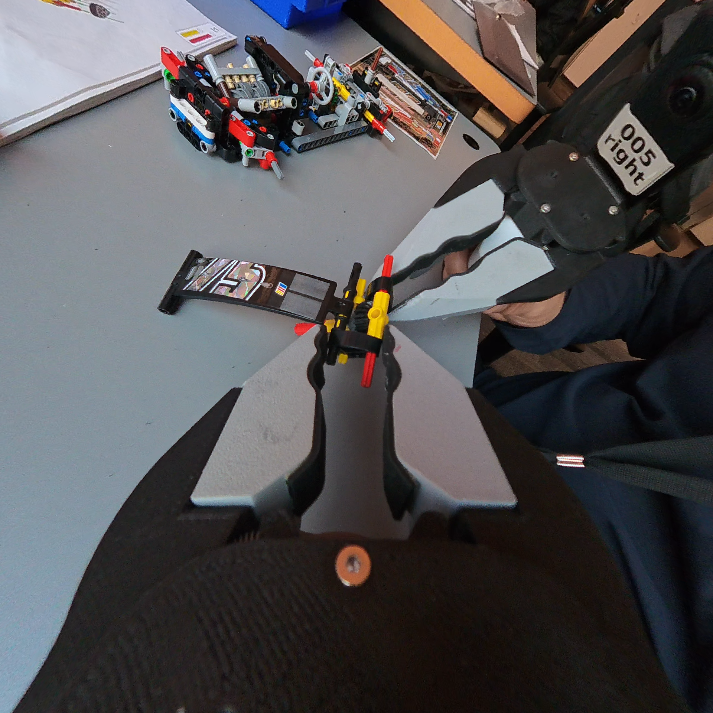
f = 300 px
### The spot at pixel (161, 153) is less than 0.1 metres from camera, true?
No.

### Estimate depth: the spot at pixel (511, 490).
0.065 metres.

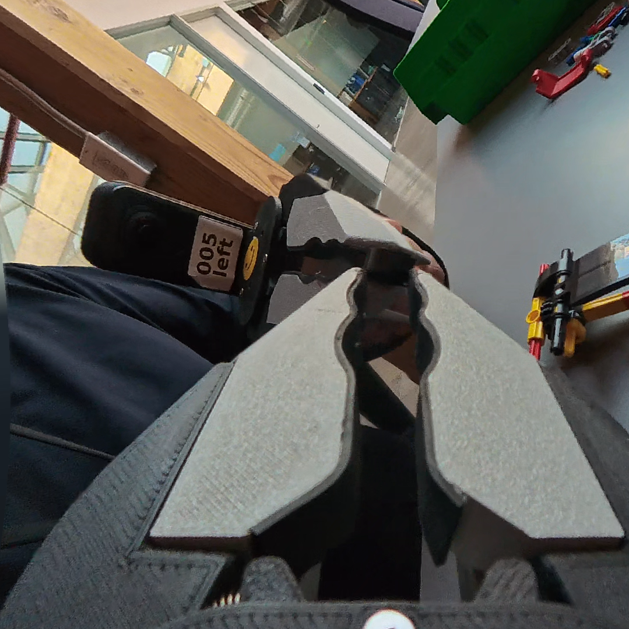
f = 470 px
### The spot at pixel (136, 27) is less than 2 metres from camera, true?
No.

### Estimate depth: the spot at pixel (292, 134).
4.712 metres.

